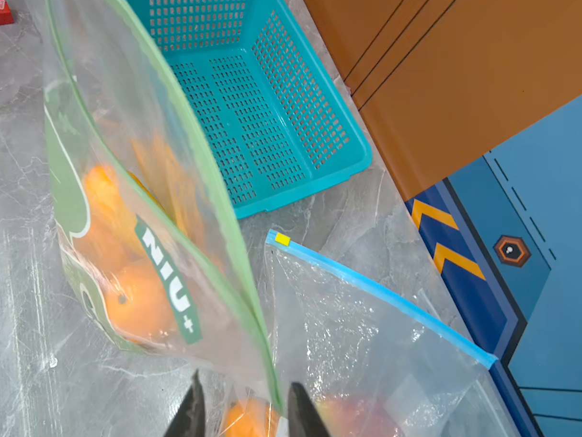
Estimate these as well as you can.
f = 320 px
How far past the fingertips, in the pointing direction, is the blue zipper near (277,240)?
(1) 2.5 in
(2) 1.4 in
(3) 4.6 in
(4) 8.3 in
(4)
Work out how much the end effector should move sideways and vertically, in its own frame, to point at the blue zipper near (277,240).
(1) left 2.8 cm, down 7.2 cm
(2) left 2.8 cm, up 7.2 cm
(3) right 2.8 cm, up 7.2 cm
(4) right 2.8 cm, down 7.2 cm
(4)
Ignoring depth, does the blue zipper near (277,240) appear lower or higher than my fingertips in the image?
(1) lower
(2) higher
(2)
